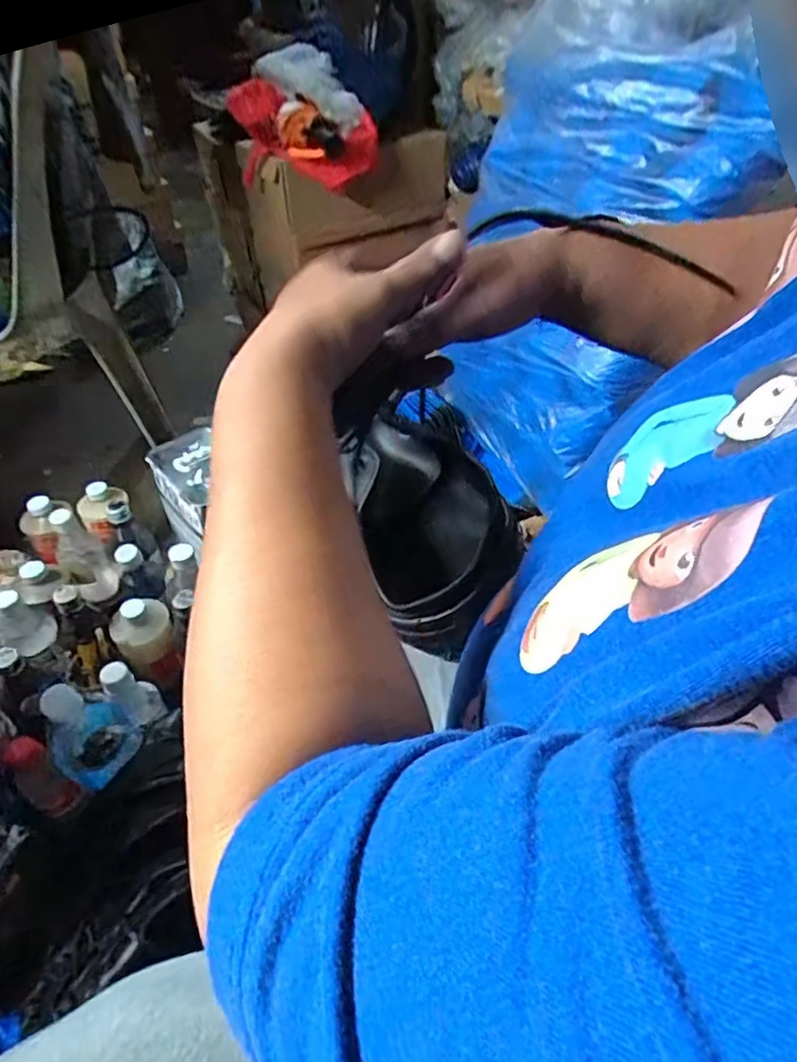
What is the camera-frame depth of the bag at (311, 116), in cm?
96.8
